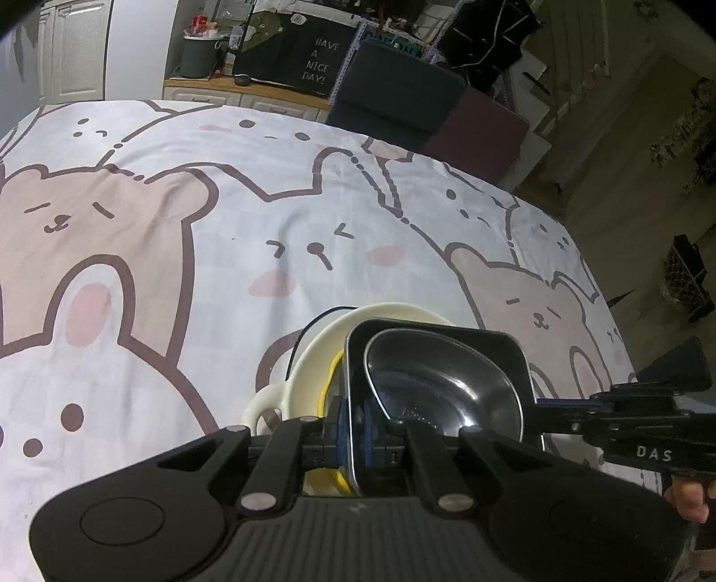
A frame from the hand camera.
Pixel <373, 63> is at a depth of 82.7 cm.
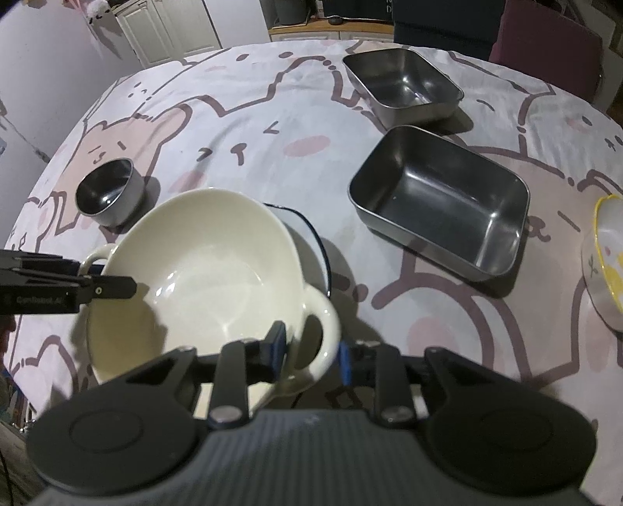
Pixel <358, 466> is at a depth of 4.2 cm.
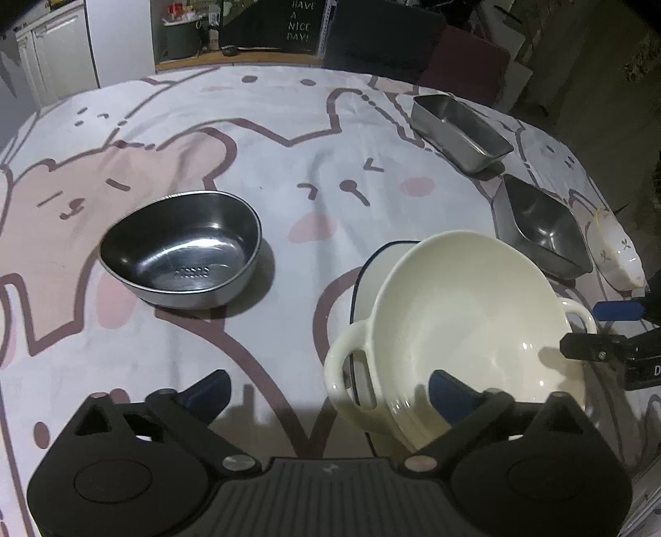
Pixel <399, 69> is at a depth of 88.4 cm.
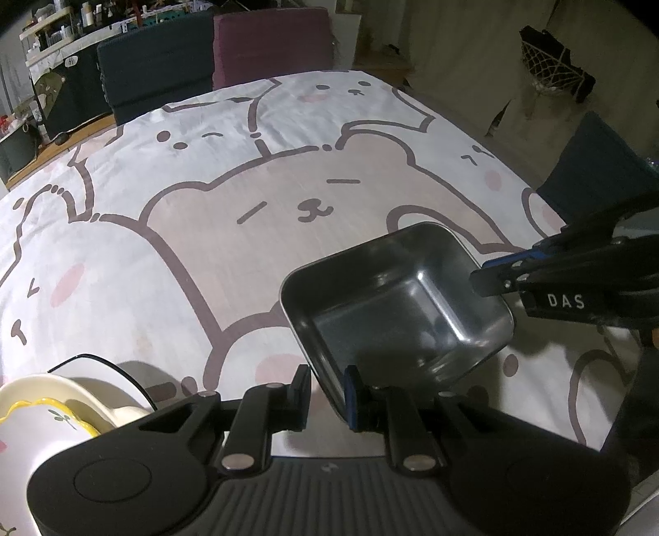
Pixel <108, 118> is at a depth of 125.8 cm.
